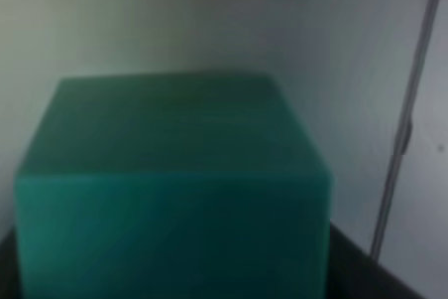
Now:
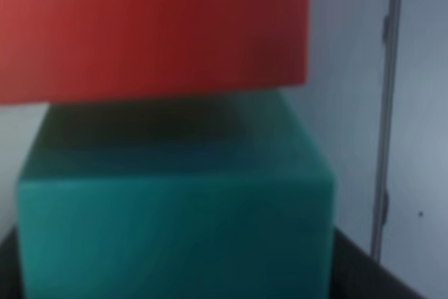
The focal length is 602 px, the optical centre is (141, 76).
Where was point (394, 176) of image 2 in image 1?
[417, 88]
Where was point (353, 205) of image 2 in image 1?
[372, 114]
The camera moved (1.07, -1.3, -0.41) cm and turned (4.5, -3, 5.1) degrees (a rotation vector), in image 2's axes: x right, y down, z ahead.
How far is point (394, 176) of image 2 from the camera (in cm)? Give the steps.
Match in image 1: (417, 88)
Lens distortion: small
With the camera's turn undone = (417, 88) rotated by (-4.5, 3, -5.1) degrees = (459, 110)
Shift in y = 110 − 176 = -66 px
Pixels from centre = 110 − 76 = 34 px
Depth = (focal length × move down − pixels from centre × move ahead) ÷ shift = (602 × (-1.3) − 34 × (-0.41)) ÷ (-66) = (-782.6 − (-13.94)) ÷ (-66) = -768.66 ÷ (-66) = 11.6 cm
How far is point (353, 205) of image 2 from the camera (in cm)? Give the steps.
Match in image 1: (372, 114)
Lens distortion: small
With the camera's turn undone = (372, 114) rotated by (-4.5, 3, -5.1) degrees = (415, 140)
Shift in y = 140 − 205 = -65 px
Pixels from centre = 140 − 76 = 64 px
Depth = (focal length × move down − pixels from centre × move ahead) ÷ shift = (602 × (-1.3) − 64 × (-0.41)) ÷ (-65) = (-782.6 − (-26.24)) ÷ (-65) = -756.36 ÷ (-65) = 11.6 cm
